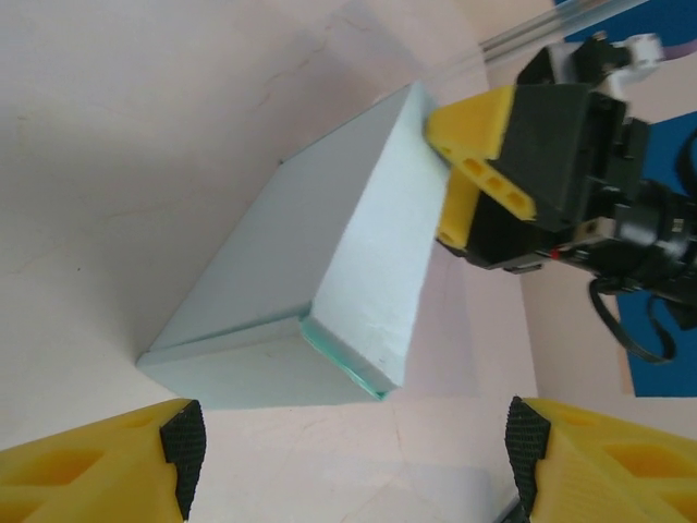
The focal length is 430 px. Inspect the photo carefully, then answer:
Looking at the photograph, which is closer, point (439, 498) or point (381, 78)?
point (439, 498)

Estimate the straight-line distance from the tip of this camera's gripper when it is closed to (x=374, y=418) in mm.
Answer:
217

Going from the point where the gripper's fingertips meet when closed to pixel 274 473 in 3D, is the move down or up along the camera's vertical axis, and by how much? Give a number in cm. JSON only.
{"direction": "down", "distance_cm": 7.4}

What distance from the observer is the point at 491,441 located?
46.7cm

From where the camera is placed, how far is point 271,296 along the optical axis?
138 millimetres

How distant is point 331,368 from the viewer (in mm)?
126

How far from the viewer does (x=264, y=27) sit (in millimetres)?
275

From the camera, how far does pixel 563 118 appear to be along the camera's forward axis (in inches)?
6.98

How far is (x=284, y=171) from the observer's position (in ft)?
0.807

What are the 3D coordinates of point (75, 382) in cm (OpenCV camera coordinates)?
(-9.9, 4.4, 15.3)

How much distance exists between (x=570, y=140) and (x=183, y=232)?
175mm

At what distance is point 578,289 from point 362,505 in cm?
58.1

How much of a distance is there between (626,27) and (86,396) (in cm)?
90.5

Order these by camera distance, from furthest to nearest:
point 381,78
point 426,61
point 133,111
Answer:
point 426,61
point 381,78
point 133,111

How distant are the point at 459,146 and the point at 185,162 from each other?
5.10 inches

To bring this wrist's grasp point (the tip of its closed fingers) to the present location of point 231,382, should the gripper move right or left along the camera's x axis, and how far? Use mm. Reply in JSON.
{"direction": "left", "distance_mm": 45}

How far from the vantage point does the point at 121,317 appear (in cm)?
17.0

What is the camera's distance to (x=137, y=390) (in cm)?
17.0

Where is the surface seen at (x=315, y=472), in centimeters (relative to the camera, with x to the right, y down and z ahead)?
(-1.9, 12.0, 24.2)

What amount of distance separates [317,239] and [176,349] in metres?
0.068

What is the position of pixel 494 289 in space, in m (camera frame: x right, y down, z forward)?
(0.195, 0.038, 0.571)

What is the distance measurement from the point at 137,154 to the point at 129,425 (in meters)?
0.145

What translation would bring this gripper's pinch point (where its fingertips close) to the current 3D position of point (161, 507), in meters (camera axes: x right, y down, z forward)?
(-0.035, 0.009, -0.018)

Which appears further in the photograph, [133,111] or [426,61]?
[426,61]

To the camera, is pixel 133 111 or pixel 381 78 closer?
pixel 133 111

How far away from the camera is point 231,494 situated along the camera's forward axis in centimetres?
19.6

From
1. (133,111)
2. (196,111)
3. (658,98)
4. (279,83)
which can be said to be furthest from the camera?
(658,98)
